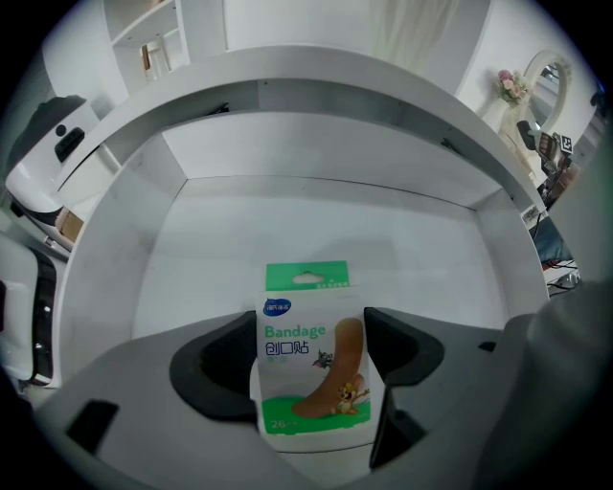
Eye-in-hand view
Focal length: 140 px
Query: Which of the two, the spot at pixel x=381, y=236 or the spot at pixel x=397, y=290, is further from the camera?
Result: spot at pixel x=381, y=236
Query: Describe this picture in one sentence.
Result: A gripper with dark jaws holds a green and white box of bandages over a white surface with raised edges, in a bright room with white furniture and an arched mirror beside some flowers.
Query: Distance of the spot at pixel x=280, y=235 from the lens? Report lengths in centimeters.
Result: 14.3
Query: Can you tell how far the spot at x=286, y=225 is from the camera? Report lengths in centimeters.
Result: 14.8
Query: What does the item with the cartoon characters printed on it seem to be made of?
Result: It seems to be made of thin printed cardboard.
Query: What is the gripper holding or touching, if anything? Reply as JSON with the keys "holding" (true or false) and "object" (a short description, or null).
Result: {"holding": true, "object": "green and white bandage box"}
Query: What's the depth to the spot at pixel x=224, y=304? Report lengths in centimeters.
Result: 11.2
